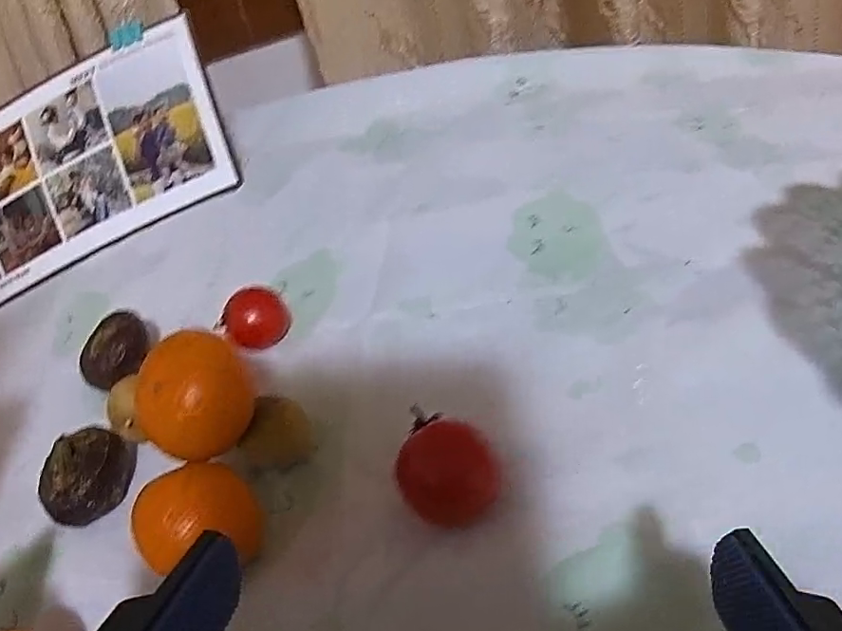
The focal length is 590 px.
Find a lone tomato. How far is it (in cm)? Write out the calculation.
Position in the image: (448, 471)
Edge pixels: (397, 457), (502, 490)
Size in pixels = sqrt((502 - 397)**2 + (490 - 457)**2) = 110 px
Real size ~ 2.9 cm
Depth = focal length * real size / size in pixels = 590 * 2.9 / 110 = 15.6 cm
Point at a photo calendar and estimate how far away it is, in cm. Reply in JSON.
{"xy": [68, 170], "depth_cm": 33.6}
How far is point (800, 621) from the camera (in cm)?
7.3
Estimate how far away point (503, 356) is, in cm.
20.4
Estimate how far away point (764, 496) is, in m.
0.144
